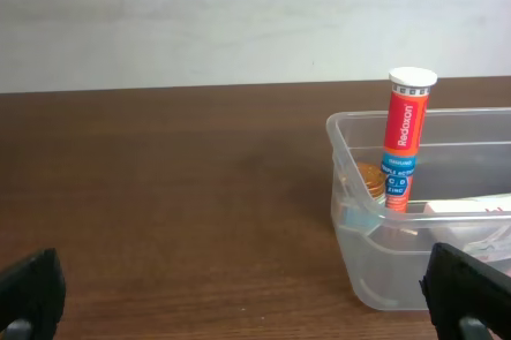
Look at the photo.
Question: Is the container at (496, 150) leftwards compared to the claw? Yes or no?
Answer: no

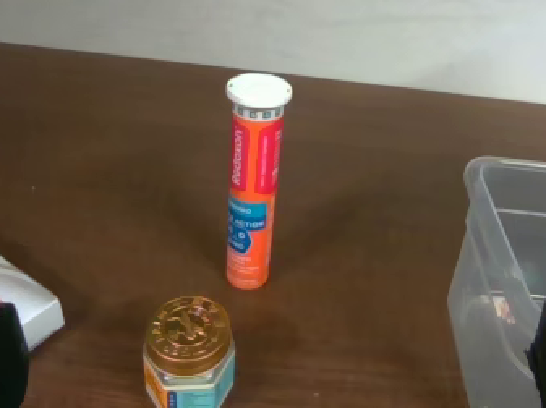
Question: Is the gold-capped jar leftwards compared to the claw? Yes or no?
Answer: yes

